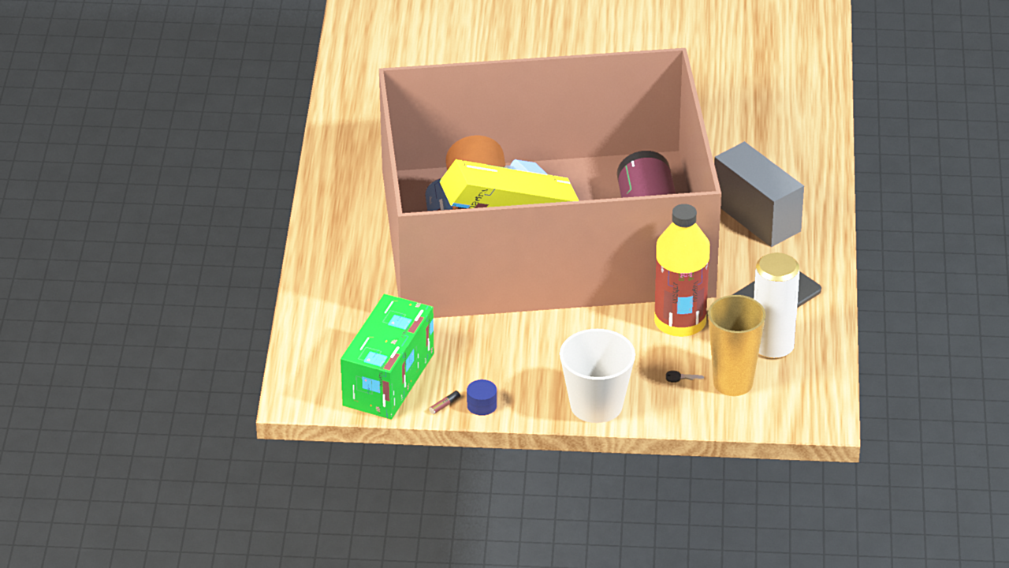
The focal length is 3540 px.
check: width of the cup at <735, 342> < 0.1 m? Yes.
how far is the key at <679, 376> from the box at <387, 356> in real life
(in meters) A rough figure will do. Digits only. 0.4
Distance of the box at <387, 356> from the lens in meters? A rough figure will do. Digits only. 4.3
Which is bigger, the cup at <735, 342> or the box at <387, 356>? box
